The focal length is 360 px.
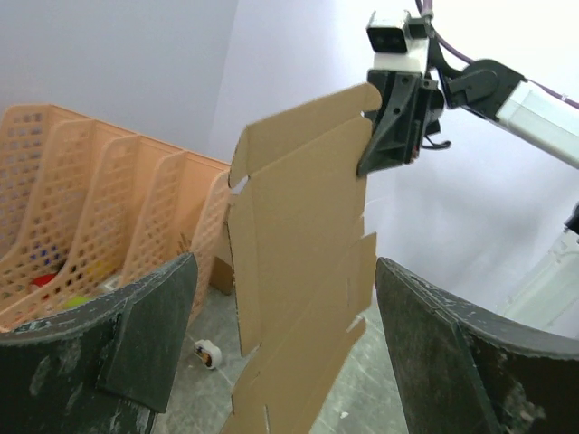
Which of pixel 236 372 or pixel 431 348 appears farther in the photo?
pixel 236 372

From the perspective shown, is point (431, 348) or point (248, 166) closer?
point (431, 348)

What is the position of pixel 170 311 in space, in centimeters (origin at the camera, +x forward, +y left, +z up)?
(11.9, 4.0, -3.1)

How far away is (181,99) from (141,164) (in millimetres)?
324

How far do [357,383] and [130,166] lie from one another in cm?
50.7

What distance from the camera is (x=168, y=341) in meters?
0.12

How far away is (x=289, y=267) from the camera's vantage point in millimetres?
268

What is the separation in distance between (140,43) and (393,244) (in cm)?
69.1

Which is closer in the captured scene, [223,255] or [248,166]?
[248,166]

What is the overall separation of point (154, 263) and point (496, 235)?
705 millimetres

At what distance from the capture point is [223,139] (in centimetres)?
95.6

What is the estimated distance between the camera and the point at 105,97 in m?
0.65

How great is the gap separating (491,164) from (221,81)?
2.210ft

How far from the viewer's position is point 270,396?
28.0 centimetres

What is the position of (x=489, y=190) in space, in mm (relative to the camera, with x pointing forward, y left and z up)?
(757, -433, 63)

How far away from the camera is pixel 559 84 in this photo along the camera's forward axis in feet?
2.29

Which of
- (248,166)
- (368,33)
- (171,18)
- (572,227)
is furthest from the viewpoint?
(171,18)

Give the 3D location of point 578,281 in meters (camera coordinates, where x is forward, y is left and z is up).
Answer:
(0.453, -0.375, -0.080)

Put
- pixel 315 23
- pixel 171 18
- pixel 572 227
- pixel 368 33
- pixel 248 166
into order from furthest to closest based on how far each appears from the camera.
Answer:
1. pixel 315 23
2. pixel 171 18
3. pixel 572 227
4. pixel 368 33
5. pixel 248 166

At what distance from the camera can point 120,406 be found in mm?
91

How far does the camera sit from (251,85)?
2.921 ft

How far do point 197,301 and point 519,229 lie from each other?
2.233 ft

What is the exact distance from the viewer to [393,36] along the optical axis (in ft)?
1.22
